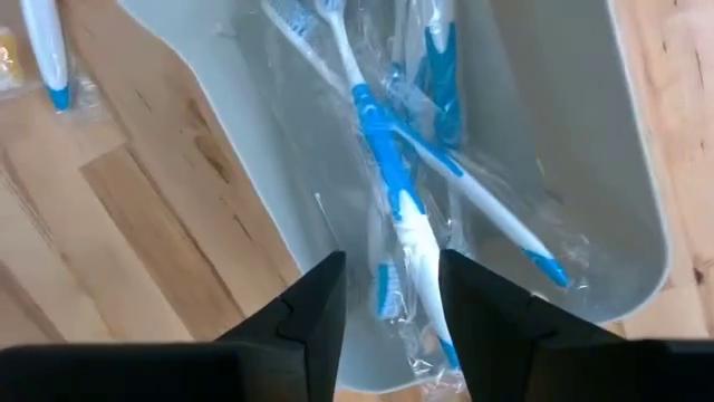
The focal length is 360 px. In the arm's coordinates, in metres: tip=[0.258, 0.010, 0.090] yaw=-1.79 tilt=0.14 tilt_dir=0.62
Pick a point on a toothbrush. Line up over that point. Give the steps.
Toothbrush: at (36, 20)
Spot straight below the gripper: (401, 223)
Offset right in the image ≈ -0.192 m
Offset up in the image ≈ 0.088 m
Image right, in the arm's axes = (cos(yaw), sin(yaw)) = (cos(-1.79), sin(-1.79)) = (-0.217, -0.976)
Image up, in the arm's axes = (-sin(yaw), cos(yaw)) = (0.976, -0.217)
Move = offset right × image right + offset up × image up = -0.192 × (-0.217, -0.976) + 0.088 × (0.976, -0.217) = (0.128, 0.168) m
Target = tip + move = (0.258, 0.010) + (0.128, 0.168) = (0.386, 0.178) m
Length of the move = √(0.128² + 0.168²) = 0.211 m
Lined up before the move (within 0.02 m)? 0.211 ≥ 0.02, so no
